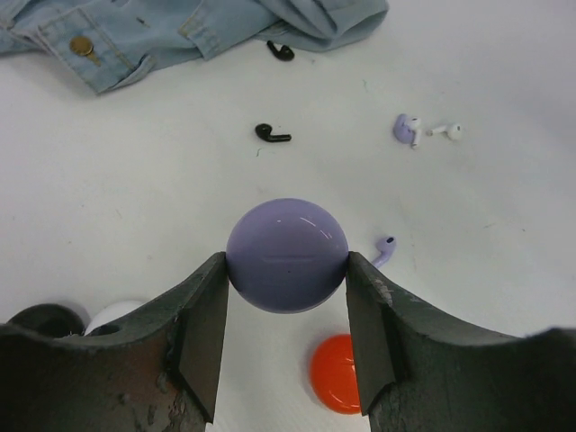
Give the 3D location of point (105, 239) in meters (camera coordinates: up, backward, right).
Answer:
(-0.018, -0.256, -0.138)

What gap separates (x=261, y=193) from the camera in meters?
0.29

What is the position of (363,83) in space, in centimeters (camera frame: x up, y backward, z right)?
(13.3, -35.2, 7.0)

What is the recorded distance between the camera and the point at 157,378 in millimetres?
67

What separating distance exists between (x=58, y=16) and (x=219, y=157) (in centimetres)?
17.1

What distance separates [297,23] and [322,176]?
15.4 cm

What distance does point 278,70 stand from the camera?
0.34 meters

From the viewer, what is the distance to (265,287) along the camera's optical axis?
133mm

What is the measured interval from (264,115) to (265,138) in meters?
0.03

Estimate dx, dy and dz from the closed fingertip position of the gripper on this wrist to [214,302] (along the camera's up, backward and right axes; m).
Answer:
(-0.010, 0.033, -0.024)

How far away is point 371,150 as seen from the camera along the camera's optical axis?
1.047ft

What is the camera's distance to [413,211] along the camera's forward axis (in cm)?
29.9

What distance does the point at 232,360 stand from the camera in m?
0.23

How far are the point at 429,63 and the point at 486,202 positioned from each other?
168mm

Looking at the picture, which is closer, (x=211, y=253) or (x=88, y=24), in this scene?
(x=211, y=253)

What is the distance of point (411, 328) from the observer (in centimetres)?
7.4

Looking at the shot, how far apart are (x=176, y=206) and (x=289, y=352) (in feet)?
0.45

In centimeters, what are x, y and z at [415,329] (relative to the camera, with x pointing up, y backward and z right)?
(-2.4, -7.3, 2.5)

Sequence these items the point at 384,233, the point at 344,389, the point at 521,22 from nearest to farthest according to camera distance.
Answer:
the point at 344,389, the point at 384,233, the point at 521,22

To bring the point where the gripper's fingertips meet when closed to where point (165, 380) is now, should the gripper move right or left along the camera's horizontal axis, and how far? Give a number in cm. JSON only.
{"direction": "left", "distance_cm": 2.4}

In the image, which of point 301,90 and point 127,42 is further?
point 301,90

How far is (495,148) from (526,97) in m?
0.09

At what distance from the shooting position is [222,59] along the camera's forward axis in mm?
341

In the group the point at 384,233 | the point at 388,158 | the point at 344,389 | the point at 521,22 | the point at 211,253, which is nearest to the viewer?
the point at 344,389

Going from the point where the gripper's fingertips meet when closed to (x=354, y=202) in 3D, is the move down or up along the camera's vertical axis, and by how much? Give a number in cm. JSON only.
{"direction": "up", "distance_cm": 3.0}

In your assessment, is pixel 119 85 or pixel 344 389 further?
pixel 119 85

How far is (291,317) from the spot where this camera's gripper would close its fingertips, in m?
0.12
